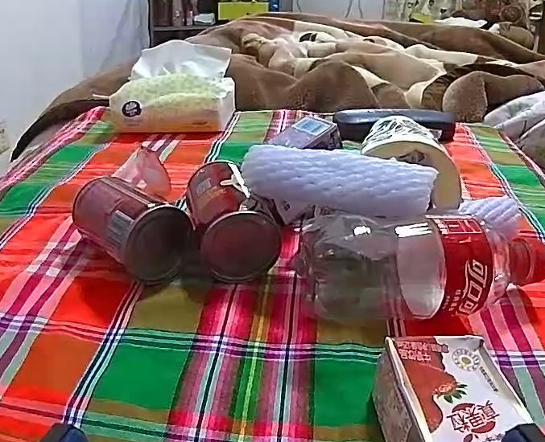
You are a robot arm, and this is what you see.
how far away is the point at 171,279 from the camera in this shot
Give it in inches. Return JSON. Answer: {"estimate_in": 12.0}
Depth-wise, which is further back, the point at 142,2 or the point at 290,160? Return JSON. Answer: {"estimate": "point at 142,2"}
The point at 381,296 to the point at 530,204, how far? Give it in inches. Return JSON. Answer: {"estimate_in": 9.9}
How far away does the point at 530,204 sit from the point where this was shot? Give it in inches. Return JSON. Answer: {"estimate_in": 16.3}
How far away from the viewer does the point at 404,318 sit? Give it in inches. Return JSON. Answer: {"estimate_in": 10.2}
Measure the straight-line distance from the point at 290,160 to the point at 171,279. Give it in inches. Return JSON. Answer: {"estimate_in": 4.1}
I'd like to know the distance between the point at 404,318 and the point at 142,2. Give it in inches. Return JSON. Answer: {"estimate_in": 96.2}
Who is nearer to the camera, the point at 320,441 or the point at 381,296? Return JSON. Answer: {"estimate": "point at 320,441"}
